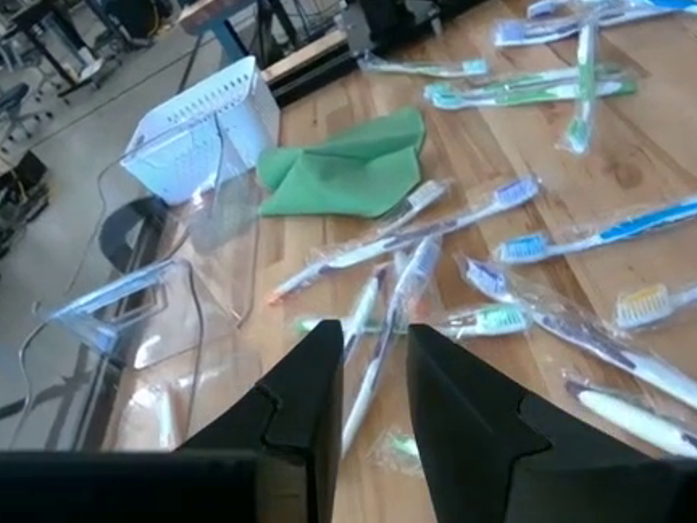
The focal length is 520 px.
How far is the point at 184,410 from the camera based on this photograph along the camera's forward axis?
425mm

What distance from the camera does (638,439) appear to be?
0.258m

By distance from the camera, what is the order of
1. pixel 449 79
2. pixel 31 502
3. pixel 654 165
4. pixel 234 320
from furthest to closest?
1. pixel 449 79
2. pixel 234 320
3. pixel 654 165
4. pixel 31 502

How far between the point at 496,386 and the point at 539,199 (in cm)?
35.4

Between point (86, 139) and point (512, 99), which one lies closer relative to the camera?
point (512, 99)

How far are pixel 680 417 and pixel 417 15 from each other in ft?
1.954

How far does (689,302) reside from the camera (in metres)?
0.294

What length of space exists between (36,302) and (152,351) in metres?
2.759

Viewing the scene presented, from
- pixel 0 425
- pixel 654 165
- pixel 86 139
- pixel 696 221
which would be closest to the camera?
pixel 696 221

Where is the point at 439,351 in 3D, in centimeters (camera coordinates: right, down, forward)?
(1.6, 1.5, 9.1)

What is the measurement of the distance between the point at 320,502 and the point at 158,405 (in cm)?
41.4

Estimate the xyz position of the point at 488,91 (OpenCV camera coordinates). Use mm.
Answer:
(139, -170, 527)

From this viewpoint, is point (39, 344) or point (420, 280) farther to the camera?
point (39, 344)

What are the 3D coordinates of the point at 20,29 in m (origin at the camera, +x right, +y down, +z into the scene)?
(-3.207, -2.262, 4.940)

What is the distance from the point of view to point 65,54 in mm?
5308

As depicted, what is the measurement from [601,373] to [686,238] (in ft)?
0.348

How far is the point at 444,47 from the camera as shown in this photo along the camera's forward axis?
64.6 centimetres

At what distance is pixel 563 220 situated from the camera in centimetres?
37.7

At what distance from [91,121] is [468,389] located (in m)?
5.338

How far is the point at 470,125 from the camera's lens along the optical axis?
51.0 cm

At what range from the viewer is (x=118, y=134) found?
4.049 meters

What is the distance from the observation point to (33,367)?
235.0cm

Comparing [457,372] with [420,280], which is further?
[420,280]
